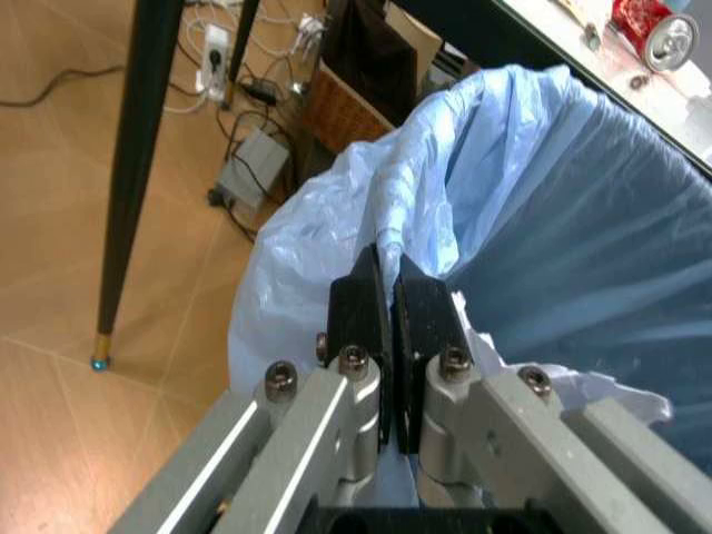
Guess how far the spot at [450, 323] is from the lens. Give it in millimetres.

94 millimetres, roughly.

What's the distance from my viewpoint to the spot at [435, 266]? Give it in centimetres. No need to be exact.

I'd say 17 centimetres.

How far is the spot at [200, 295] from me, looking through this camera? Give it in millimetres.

896 millimetres.

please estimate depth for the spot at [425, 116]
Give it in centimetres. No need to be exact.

It's about 16 centimetres away.

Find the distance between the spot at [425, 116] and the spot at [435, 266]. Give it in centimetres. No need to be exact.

approx 5 centimetres

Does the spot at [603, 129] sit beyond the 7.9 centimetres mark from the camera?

yes

